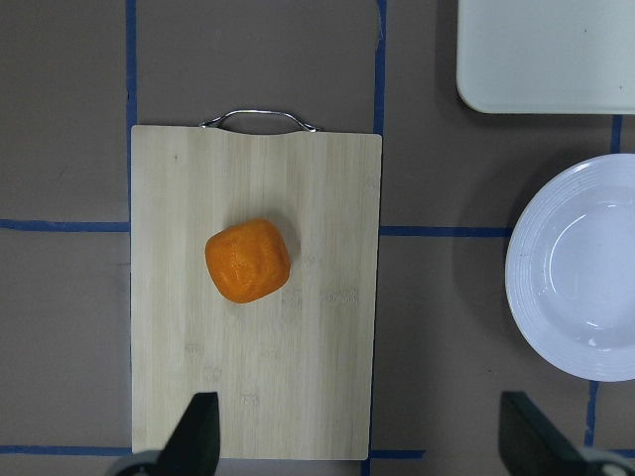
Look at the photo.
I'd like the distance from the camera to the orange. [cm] 38.8 centimeters
